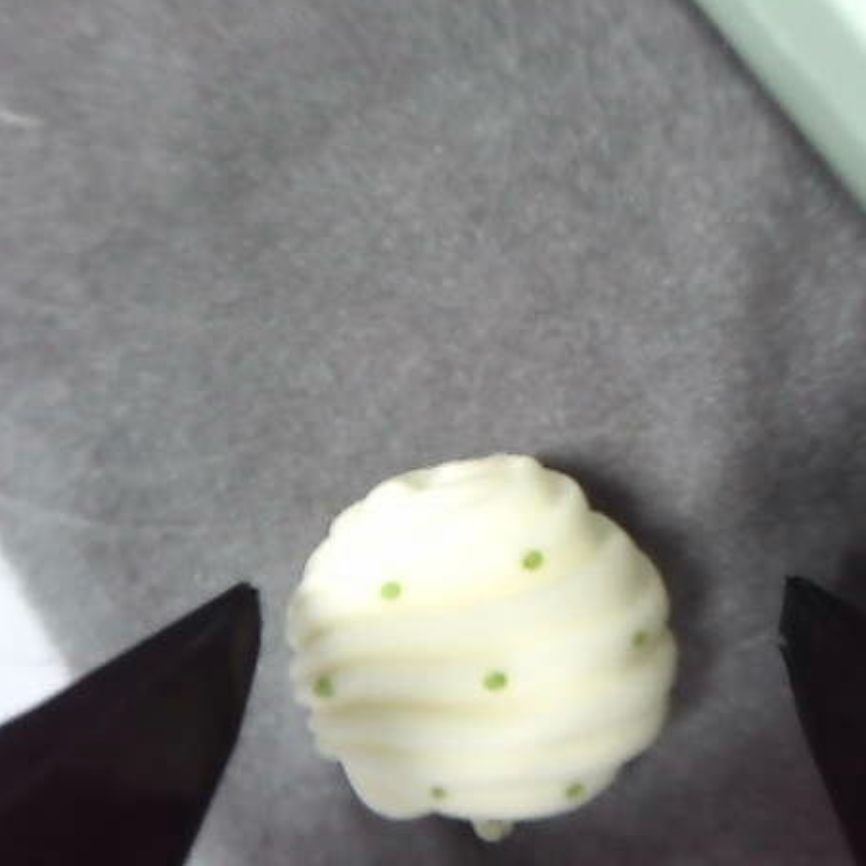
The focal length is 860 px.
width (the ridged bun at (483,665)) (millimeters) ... 53
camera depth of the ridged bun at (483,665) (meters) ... 0.11
